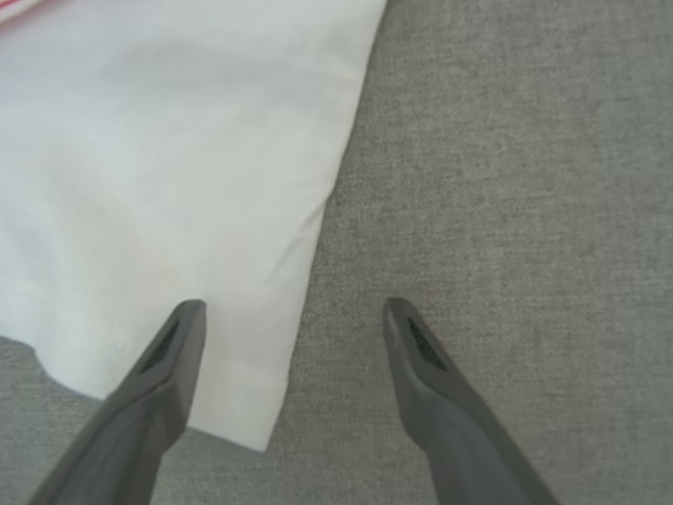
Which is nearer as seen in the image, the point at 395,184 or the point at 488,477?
the point at 488,477

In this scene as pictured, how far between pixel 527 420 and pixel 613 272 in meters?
0.04

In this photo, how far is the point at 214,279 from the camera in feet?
0.36

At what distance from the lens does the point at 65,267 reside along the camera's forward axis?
105mm

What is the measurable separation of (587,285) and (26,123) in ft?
0.47

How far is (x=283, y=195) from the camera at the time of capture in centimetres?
10.6

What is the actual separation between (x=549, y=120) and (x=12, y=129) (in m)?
0.13

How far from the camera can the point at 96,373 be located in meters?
0.11

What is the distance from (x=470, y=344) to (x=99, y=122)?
108mm

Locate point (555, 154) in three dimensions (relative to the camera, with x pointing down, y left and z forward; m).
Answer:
(-0.023, -0.052, 0.110)

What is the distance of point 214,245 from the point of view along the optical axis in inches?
4.29

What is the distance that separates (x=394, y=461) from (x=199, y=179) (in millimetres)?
88

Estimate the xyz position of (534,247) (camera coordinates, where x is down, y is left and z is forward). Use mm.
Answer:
(-1, -48, 112)

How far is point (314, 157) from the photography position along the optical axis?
10.5cm

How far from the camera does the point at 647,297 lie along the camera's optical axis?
111 mm

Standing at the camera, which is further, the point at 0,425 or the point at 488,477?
the point at 0,425

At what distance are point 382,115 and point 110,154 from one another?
0.07m

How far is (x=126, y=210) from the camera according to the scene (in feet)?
0.35

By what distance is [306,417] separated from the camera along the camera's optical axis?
0.12m

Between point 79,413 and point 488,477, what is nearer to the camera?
point 488,477

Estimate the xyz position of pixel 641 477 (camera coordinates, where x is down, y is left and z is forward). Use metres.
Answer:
(0.056, -0.077, 0.113)
